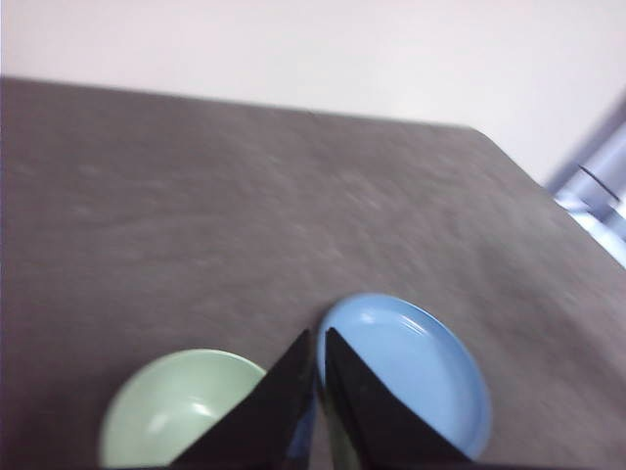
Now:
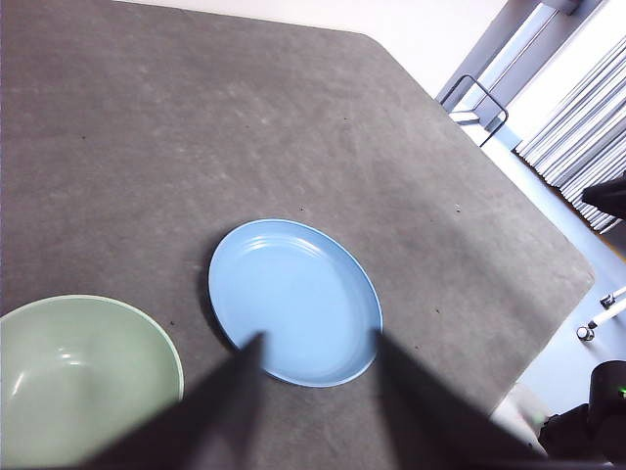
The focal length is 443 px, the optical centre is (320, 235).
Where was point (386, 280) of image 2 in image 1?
[492, 368]
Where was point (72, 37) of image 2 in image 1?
[221, 134]
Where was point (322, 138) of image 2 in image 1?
[427, 222]
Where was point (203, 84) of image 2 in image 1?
[322, 172]
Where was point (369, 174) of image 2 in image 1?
[474, 258]
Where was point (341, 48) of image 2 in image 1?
[448, 139]
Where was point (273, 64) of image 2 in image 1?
[383, 154]
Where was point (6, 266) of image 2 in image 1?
[157, 319]
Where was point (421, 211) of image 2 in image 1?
[529, 300]
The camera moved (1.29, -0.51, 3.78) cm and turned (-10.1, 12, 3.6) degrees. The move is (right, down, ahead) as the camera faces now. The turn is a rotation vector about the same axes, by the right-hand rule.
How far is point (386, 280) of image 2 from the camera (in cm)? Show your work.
Same point in image 1: (492, 368)
Lens distortion: small
Without the rotation = (492, 368) rotated by (10.1, -12, -3.6) degrees = (393, 274)
Parallax in x = 393 − 386 = 7 px, too small to triangulate
Estimated depth ≈ 58.1 cm
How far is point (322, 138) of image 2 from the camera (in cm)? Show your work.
Same point in image 1: (427, 222)
Lens distortion: small
Without the rotation = (427, 222) rotated by (10.1, -12, -3.6) degrees = (330, 140)
Parallax in x = 330 − 322 = 8 px, too small to triangulate
Estimated depth ≈ 72.4 cm
